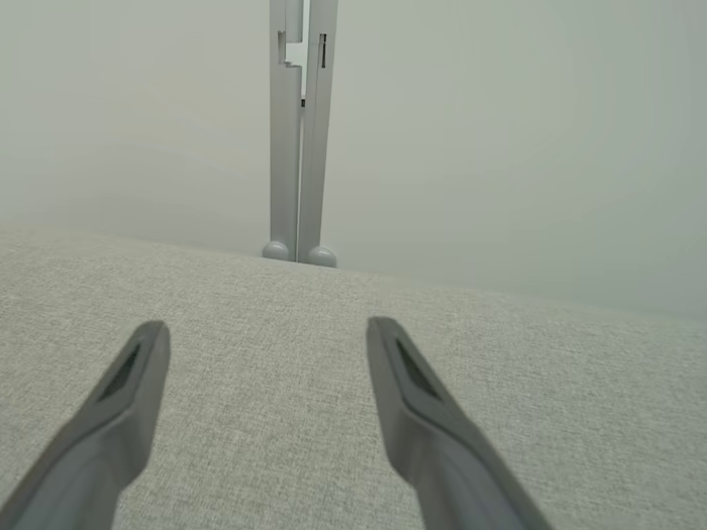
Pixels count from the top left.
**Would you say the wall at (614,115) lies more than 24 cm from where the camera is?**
Yes

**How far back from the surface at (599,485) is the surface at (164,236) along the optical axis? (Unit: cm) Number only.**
51.5

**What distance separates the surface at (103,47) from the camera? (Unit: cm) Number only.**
61.6

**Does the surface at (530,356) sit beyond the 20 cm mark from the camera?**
Yes

